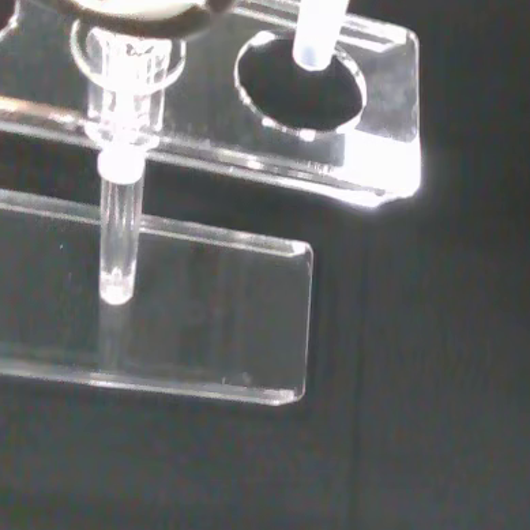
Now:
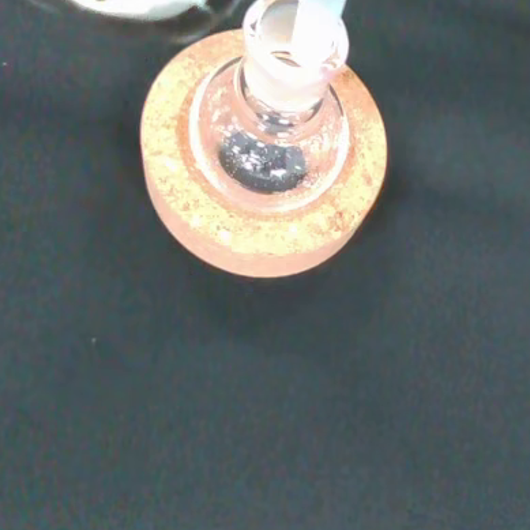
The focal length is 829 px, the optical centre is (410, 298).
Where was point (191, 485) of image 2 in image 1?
out of view
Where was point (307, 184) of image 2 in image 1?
out of view
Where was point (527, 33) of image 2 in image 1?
[110, 528]
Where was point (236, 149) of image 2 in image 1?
out of view
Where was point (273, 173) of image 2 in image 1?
out of view
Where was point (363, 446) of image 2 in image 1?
out of view
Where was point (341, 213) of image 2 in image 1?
out of view
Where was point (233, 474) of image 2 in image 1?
out of view
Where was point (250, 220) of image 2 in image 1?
out of view
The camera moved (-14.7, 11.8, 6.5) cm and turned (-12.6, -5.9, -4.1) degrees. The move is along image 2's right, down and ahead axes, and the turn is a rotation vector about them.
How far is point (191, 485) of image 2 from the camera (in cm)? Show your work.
In image 1: out of view, so can't triangulate
Depth ≈ 26.9 cm
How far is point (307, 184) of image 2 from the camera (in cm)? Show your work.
In image 1: out of view, so can't triangulate
Depth ≈ 27.2 cm
